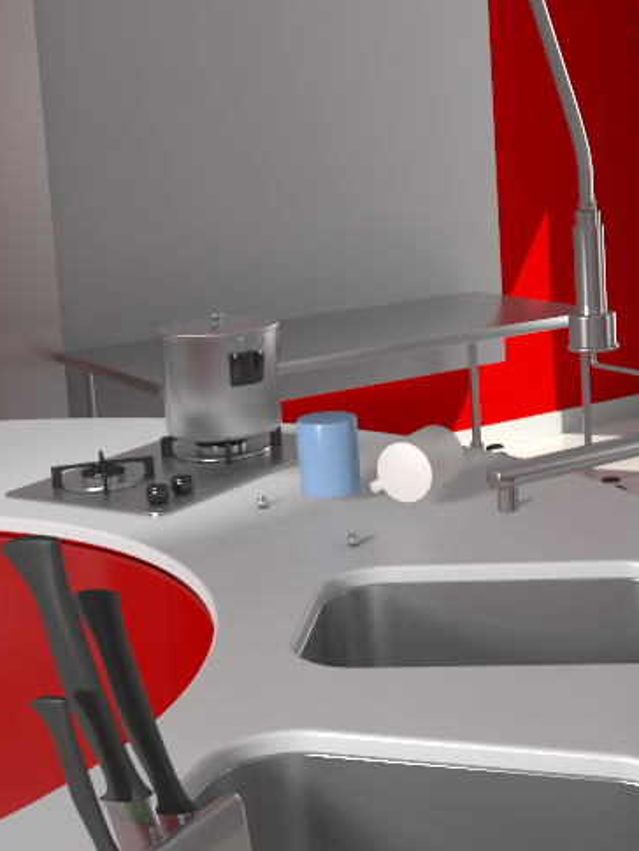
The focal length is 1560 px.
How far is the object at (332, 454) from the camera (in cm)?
209.5
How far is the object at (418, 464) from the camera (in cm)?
205.2
